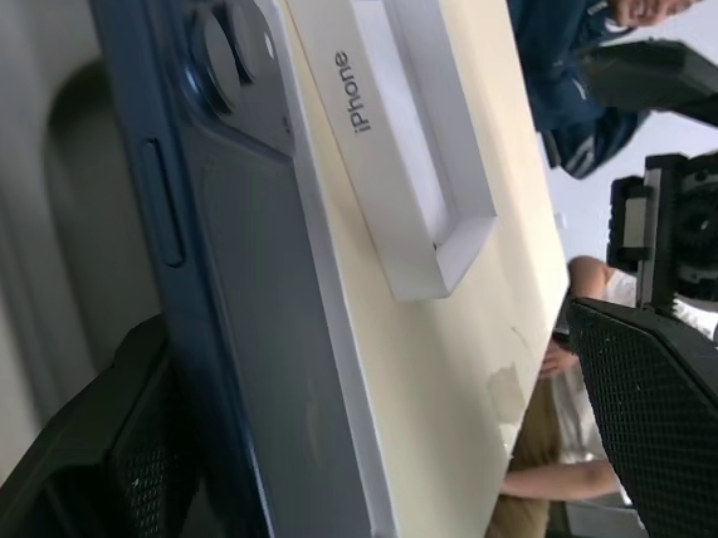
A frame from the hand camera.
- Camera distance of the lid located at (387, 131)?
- Close to 20.3 centimetres.
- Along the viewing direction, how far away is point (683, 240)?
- It's 17.8 centimetres away.
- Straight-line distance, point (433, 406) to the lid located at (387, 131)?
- Roughly 13.7 centimetres.
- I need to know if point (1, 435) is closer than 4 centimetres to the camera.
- no
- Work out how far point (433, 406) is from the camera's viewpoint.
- It's roughly 25.0 centimetres from the lens.
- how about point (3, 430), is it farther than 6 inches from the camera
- no
